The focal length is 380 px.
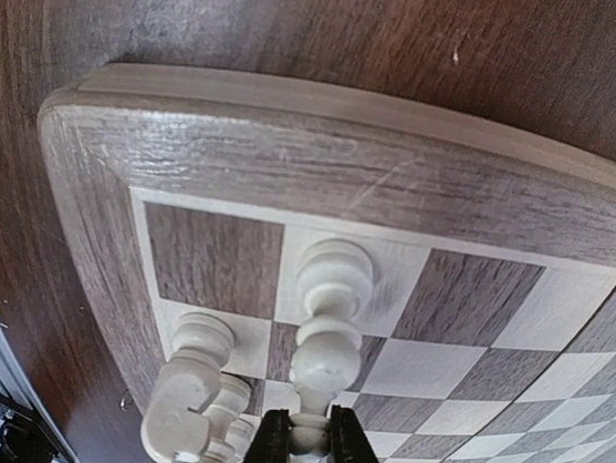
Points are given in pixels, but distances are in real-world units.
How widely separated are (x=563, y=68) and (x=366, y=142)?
57 mm

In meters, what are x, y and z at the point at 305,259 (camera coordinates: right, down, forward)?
(0.000, 0.006, 0.076)

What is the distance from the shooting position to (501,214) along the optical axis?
66mm

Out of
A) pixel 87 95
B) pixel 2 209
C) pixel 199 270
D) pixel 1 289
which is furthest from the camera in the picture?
pixel 1 289

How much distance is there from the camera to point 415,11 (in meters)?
0.07

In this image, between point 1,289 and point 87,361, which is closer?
point 1,289

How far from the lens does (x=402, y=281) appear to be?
3.12 inches

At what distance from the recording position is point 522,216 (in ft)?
0.22

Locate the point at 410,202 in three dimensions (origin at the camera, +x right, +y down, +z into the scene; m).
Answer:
(0.019, -0.005, 0.067)

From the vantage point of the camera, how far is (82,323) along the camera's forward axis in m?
0.15

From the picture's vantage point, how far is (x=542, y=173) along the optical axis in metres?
0.06

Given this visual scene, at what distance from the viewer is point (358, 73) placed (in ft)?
0.25

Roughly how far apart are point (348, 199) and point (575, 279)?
6.0 centimetres

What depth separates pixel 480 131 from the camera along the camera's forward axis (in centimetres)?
7.1

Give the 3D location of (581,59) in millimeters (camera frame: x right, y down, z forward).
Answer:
(65, -41, 67)

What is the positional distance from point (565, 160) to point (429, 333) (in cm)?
5.3

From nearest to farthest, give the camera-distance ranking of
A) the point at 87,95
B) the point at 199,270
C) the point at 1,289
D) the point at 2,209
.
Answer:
the point at 87,95
the point at 199,270
the point at 2,209
the point at 1,289

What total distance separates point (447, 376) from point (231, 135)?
90 millimetres

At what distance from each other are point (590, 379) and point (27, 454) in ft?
1.56

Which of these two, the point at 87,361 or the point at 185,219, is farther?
the point at 87,361

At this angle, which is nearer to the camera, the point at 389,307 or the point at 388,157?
the point at 388,157

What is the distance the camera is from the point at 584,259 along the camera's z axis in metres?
0.07

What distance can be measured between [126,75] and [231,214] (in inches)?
1.51
